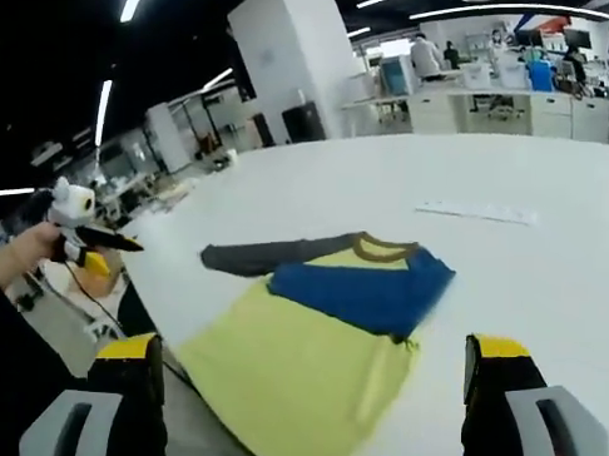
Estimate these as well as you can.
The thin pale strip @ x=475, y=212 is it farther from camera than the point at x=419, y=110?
no
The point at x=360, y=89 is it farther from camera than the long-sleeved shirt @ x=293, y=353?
yes
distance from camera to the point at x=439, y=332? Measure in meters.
about 0.315 m
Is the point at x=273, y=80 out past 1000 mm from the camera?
yes
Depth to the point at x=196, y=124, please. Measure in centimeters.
about 563.9 cm
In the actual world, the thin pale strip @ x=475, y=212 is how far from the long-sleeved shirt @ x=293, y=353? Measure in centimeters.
about 46.7 cm
